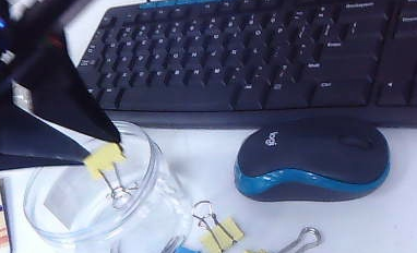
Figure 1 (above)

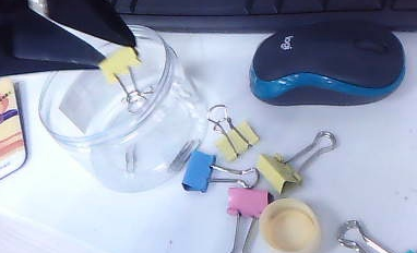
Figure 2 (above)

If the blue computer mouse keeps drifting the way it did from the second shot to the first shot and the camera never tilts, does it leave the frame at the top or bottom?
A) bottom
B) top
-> A)
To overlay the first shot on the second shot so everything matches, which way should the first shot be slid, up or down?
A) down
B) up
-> B)
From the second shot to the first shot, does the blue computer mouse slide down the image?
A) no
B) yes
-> B)
